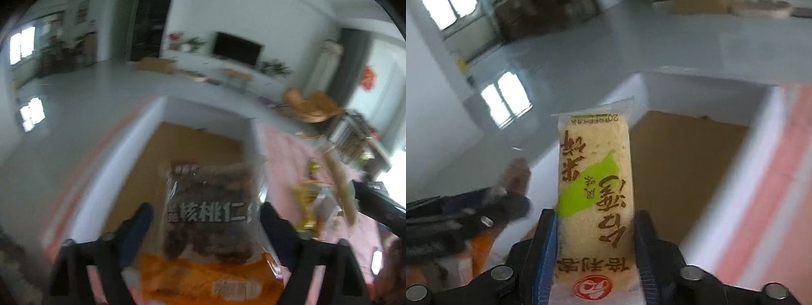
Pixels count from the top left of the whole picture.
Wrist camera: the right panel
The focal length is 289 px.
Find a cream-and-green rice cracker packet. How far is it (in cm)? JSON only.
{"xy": [595, 190], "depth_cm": 11.6}
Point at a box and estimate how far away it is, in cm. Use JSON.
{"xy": [749, 153], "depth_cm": 31.9}
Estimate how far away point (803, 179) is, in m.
0.334
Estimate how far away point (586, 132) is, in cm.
12.9
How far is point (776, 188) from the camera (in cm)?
34.7
